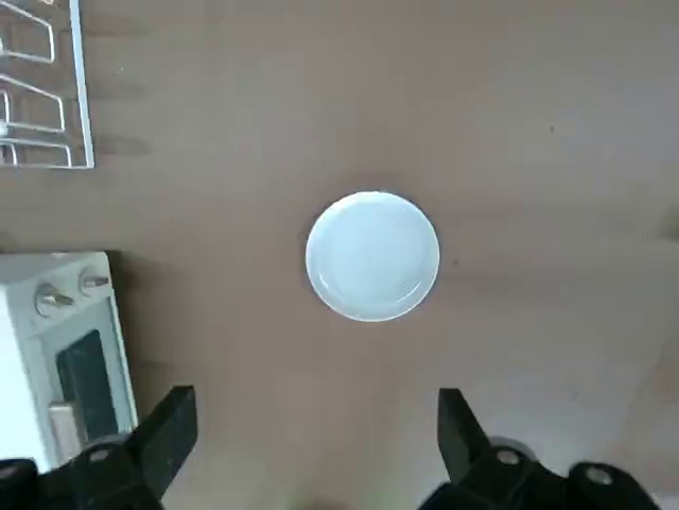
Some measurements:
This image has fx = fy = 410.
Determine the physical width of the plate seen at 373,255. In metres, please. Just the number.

0.186

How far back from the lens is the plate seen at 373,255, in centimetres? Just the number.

58.1

